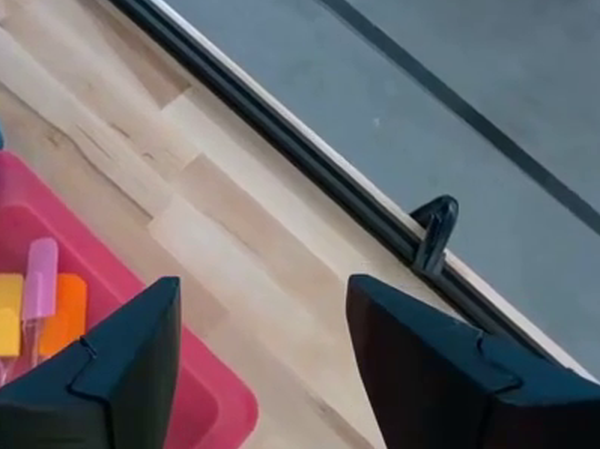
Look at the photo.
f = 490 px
Range to the pink tray located at (185, 416) (cm)? A rough figure will do. -> 35 cm
In this picture, how far from the camera is point (584, 356) (cm)? A rough figure will do. -> 154 cm
From where this photo was taken, how far away is point (487, 152) (cm)? A rough figure will do. -> 171 cm
Does point (81, 156) lie farther from the camera than point (557, 21)? True or false? -> false
Estimate the distance from the camera to point (89, 20). In cm, please. A rough figure will do. -> 43 cm
At what distance from the camera does point (65, 359) appear (cm)? A rough figure will do. -> 6 cm
